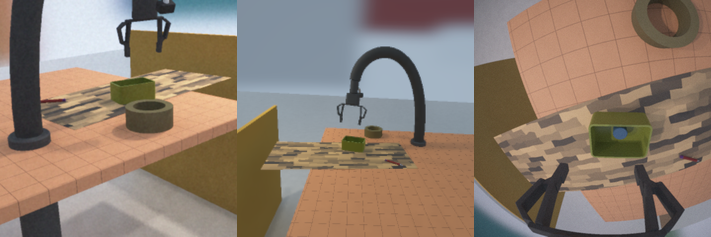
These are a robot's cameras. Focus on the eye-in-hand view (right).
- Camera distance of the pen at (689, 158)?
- 29.3 cm
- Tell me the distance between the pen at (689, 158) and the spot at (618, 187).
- 24.3 cm
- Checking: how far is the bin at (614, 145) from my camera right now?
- 29.1 cm
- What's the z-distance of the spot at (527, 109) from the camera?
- 70.9 cm
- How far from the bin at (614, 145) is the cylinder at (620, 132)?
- 4.5 cm
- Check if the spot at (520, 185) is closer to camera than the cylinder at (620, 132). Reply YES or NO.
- NO
